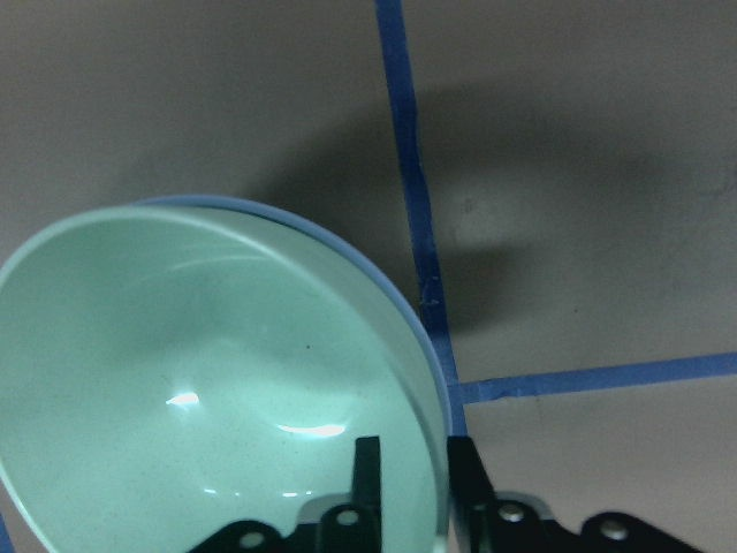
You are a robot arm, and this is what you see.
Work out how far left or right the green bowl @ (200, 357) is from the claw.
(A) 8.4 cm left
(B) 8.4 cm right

(A)

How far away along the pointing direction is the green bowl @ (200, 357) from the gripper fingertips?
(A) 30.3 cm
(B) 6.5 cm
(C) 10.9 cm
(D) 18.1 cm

(B)

